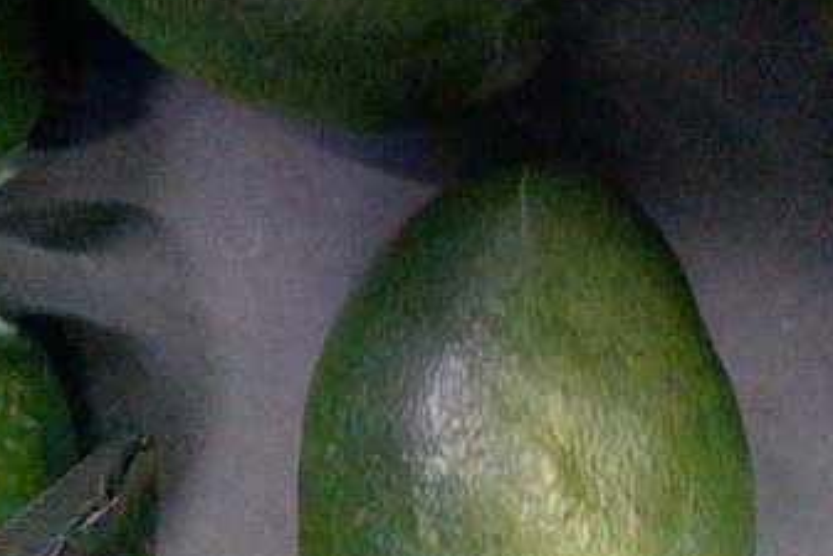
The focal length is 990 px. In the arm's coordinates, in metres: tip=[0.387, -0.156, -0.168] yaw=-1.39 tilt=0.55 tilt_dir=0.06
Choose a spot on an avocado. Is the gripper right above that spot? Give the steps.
Avocado: pixel (527, 497)
Going straight down, the gripper lands at: (554, 462)
Gap right in the picture ≈ -0.003 m
Gap up in the picture ≈ -0.004 m
Picture right, in the arm's axes = (cos(yaw), sin(yaw)) = (cos(-1.39), sin(-1.39)) = (0.180, -0.984)
Picture up, in the arm's axes = (-sin(yaw), cos(yaw)) = (0.984, 0.180)
Move = gap right × picture right + gap up × picture up = -0.003 × (0.180, -0.984) + (-0.004) × (0.984, 0.180) = (-0.004, 0.002) m
Goal = tip + move = (0.387, -0.156) + (-0.004, 0.002) = (0.383, -0.154) m
Length of the move = √((-0.004)² + 0.002²) = 0.004 m
Lined up (within 0.02 m)? 0.004 < 0.02, so yes
